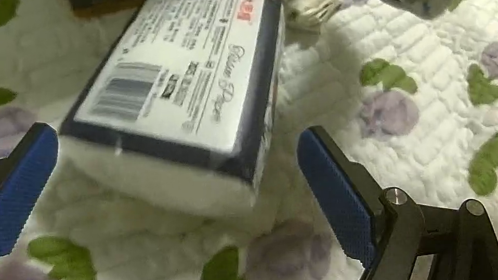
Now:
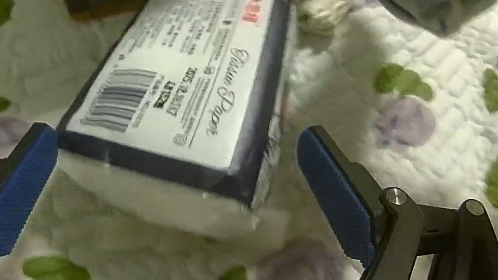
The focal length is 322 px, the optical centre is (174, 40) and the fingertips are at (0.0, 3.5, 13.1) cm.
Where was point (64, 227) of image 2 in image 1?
[68, 210]
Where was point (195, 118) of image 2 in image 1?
[200, 107]
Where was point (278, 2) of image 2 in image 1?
[268, 2]
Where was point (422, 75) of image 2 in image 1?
[407, 70]
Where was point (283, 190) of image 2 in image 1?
[273, 175]
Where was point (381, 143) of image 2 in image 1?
[365, 133]
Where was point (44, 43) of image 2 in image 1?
[48, 39]
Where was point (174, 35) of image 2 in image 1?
[175, 31]
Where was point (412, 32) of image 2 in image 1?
[397, 28]
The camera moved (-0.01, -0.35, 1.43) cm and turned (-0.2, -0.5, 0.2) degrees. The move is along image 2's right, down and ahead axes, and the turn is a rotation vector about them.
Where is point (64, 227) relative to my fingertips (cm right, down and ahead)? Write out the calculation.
In image 1: (68, 210)
Lens distortion: too large to triangulate
Depth: about 13.8 cm
Right of the camera: about -5.7 cm
Down from the camera: about 9.6 cm
From the fingertips = (right, down, depth) - fingertips = (-5.7, 9.6, 13.8) - (0.0, 3.5, 13.1) = (-5.7, 6.1, 0.7) cm
Is that point where the fingertips would close? no
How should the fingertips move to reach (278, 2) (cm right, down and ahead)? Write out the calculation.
In image 1: (268, 2)
Lens distortion: small
Corrected for the turn = (268, 2) rotated by (0.2, 0.5, -0.2) degrees = (271, 0)
Disparity in x = 271 - 278 = -7 px, too small to triangulate
Depth: about 15.3 cm
Right of the camera: about 5.1 cm
Down from the camera: about -1.9 cm
From the fingertips = (right, down, depth) - fingertips = (5.1, -1.9, 15.3) - (0.0, 3.5, 13.1) = (5.1, -5.4, 2.2) cm
Is that point where the fingertips would close? no
